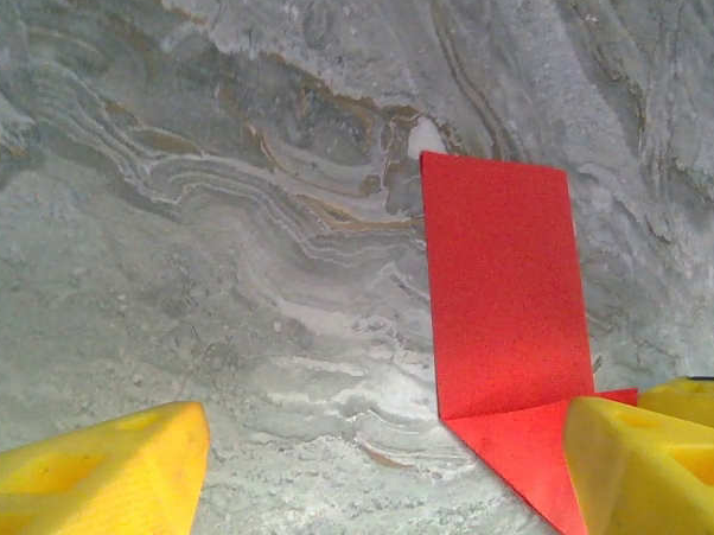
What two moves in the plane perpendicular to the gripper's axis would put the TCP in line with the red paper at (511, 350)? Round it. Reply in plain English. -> Move the gripper 0.05 m right and 0.05 m down.
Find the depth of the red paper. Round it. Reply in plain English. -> 0.20 m, roughly.
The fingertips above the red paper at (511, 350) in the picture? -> No.
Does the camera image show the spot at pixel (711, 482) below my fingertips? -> Yes.
